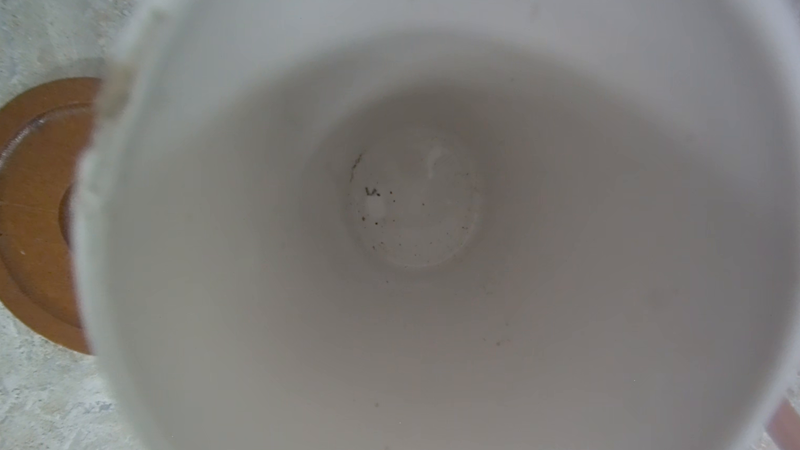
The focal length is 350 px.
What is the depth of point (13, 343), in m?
0.164
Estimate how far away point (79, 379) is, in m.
0.168
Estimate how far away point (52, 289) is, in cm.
15.4
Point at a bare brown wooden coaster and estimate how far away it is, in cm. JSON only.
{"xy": [32, 140], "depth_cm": 14.4}
